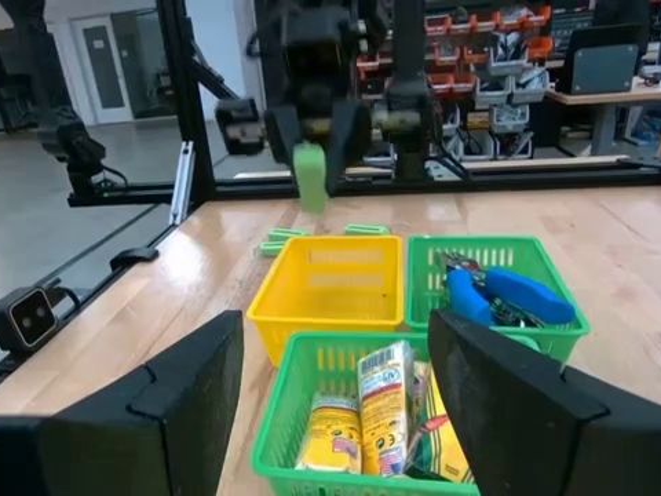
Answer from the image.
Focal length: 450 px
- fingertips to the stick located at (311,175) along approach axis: 0.243 m
